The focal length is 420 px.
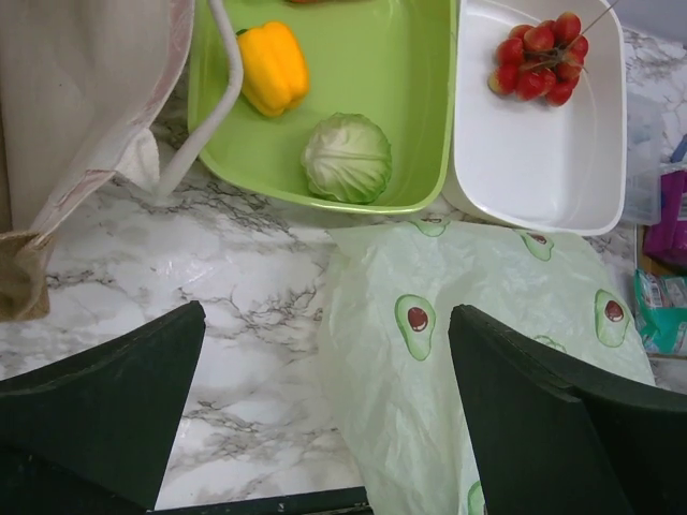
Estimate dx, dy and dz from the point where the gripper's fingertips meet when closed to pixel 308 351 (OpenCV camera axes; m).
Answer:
(-0.037, 0.083, 0.331)

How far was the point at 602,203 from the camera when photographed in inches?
22.85

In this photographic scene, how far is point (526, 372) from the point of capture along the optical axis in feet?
0.288

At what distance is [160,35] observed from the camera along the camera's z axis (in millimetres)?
306

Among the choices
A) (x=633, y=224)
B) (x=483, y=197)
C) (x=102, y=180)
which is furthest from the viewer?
(x=633, y=224)

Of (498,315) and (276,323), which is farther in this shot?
(276,323)

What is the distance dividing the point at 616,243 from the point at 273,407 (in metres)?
0.583

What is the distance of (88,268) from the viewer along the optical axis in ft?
1.356

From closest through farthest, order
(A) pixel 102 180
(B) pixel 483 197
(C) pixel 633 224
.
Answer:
(A) pixel 102 180 → (B) pixel 483 197 → (C) pixel 633 224

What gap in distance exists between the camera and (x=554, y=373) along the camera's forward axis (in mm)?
85

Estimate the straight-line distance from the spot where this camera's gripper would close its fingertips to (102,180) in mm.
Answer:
162

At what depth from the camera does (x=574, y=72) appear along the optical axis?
1.895ft

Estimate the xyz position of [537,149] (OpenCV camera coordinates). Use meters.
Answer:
(0.286, -0.169, 0.625)

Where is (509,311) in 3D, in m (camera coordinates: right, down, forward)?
(0.150, 0.045, 0.386)

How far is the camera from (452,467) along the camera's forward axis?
1.084ft

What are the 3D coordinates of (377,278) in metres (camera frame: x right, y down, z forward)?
(0.027, 0.014, 0.370)

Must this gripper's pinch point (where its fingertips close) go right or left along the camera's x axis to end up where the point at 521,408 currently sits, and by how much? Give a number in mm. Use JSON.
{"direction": "right", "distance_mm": 45}

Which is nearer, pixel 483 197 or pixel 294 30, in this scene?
pixel 294 30

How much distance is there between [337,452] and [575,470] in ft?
1.480

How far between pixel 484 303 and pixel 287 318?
216 mm

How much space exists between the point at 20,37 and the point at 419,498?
1.764ft

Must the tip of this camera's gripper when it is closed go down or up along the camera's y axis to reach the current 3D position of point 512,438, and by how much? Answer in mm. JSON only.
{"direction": "down", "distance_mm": 21}

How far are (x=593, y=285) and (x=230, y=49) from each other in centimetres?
41.3

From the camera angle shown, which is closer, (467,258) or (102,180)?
(102,180)

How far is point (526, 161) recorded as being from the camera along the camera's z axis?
616mm

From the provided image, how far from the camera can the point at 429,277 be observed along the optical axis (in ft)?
1.278

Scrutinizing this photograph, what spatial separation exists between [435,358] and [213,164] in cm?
26.5
